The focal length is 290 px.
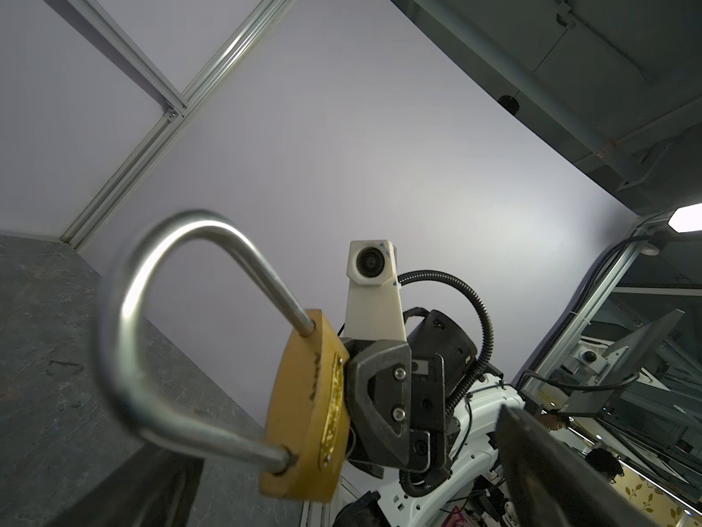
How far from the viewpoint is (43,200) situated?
1.891ft

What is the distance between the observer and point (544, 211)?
74.3 cm

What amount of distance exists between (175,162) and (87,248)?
0.904 feet

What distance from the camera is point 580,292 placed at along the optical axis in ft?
2.395

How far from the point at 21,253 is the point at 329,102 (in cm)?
67.7

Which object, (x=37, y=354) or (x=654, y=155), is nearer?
(x=37, y=354)

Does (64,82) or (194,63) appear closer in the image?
(64,82)

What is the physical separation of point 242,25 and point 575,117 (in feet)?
7.531

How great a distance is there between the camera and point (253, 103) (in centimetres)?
72.5

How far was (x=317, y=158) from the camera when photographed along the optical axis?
728 mm

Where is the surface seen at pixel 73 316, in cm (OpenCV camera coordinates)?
(-46.3, 8.3, 48.5)

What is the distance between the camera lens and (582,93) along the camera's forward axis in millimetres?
2296

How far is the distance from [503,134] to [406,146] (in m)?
0.248

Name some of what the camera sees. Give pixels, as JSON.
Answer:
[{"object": "long steel shackle", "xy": [125, 319]}]

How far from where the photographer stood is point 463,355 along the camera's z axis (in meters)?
0.276

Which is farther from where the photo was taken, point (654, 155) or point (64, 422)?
point (654, 155)

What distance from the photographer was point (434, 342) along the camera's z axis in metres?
0.278

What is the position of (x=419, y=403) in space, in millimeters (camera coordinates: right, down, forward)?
(44, 84, 192)
